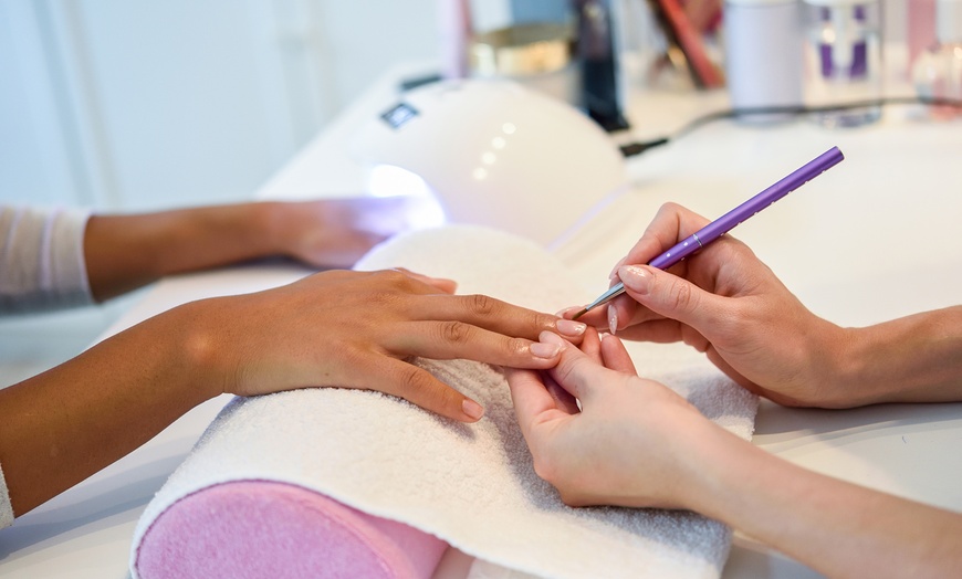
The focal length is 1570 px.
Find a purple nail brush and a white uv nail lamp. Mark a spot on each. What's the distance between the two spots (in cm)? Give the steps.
Purple nail brush: at (729, 220), depth ≈ 72.1 cm
White uv nail lamp: at (493, 157), depth ≈ 92.7 cm
Offset across the image ≈ 11.6 cm
Depth offset = 92.7 - 72.1 = 20.6 cm
Straight-line distance = √(offset across the image² + depth offset²) = √(11.6² + 20.6²) = 23.6 cm
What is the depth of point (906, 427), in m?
0.709
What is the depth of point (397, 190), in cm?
96.7
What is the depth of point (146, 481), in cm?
74.1
